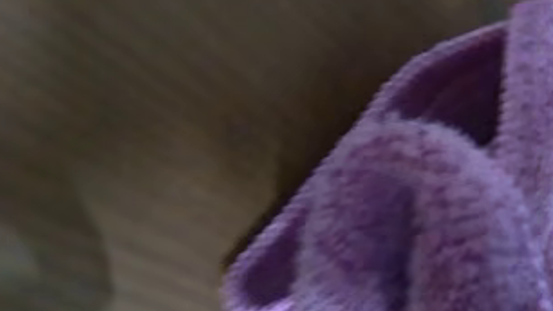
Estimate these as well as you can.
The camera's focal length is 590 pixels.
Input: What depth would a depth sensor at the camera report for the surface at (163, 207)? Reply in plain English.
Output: The estimated depth of the surface at (163, 207) from the camera is 122 mm.
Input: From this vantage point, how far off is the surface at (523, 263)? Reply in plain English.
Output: Along the camera's viewing axis, the surface at (523, 263) is 89 mm out.
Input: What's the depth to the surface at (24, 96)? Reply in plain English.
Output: The surface at (24, 96) sits 107 mm from the camera.
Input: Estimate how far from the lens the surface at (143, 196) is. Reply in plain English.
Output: In camera coordinates, the surface at (143, 196) has a depth of 120 mm.
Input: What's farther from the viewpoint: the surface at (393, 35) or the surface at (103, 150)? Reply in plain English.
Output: Measured from the camera, the farther of the surface at (393, 35) and the surface at (103, 150) is the surface at (393, 35).
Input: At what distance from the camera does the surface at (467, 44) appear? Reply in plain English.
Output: Along the camera's viewing axis, the surface at (467, 44) is 132 mm out.
